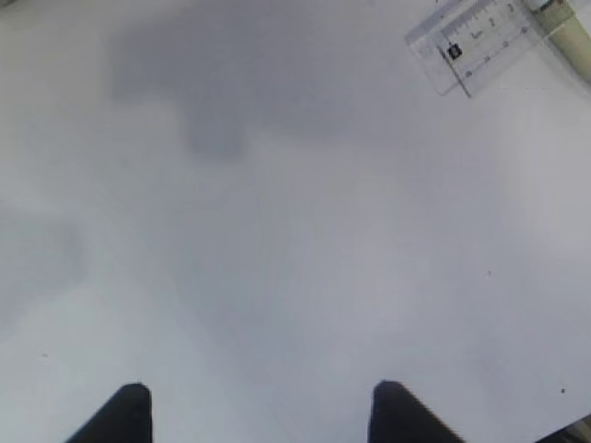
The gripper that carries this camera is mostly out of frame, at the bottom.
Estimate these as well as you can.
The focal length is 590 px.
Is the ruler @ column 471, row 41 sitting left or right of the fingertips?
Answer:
The answer is right.
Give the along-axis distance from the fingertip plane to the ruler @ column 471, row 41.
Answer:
I'd say 17.0 centimetres.
